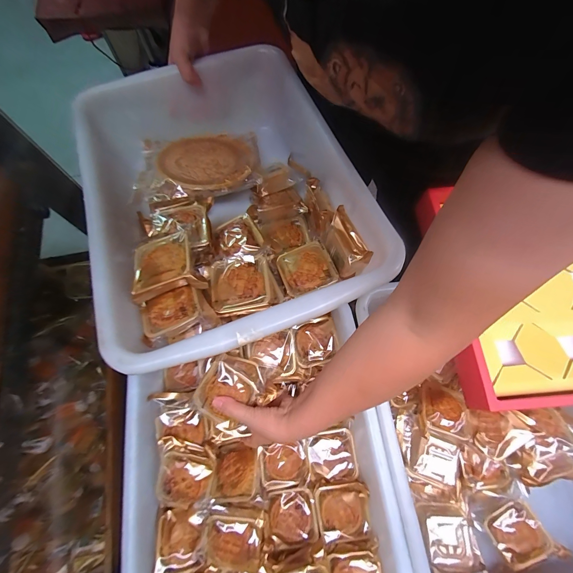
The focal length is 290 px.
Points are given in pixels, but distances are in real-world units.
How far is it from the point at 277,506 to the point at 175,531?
15.3cm

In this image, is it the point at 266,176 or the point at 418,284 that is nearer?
the point at 418,284

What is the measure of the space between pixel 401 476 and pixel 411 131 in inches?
16.86

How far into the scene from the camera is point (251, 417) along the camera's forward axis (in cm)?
38.3

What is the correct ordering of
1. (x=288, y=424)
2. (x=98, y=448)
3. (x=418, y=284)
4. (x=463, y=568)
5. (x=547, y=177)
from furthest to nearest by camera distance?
(x=98, y=448)
(x=463, y=568)
(x=288, y=424)
(x=418, y=284)
(x=547, y=177)

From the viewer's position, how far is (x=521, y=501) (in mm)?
471

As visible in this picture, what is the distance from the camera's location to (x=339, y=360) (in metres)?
0.337

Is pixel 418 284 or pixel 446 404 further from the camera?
pixel 446 404

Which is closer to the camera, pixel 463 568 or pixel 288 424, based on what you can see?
pixel 288 424

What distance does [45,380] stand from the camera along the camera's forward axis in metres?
0.530

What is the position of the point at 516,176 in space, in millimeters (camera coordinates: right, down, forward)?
(134, -64, 169)

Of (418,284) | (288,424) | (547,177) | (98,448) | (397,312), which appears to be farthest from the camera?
(98,448)

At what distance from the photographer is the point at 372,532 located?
431 mm

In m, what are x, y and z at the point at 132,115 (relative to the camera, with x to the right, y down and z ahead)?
(-0.276, -0.306, 0.521)

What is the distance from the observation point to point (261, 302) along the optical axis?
0.390 m

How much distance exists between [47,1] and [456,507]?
5.248ft

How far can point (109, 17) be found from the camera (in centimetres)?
97.0

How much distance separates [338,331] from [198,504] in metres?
0.331

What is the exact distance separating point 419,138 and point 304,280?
0.749 ft

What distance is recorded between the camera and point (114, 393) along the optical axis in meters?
0.559

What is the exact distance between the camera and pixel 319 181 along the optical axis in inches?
18.65

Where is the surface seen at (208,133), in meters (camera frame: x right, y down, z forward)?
(-0.168, -0.330, 0.626)

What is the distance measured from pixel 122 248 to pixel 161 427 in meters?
0.284
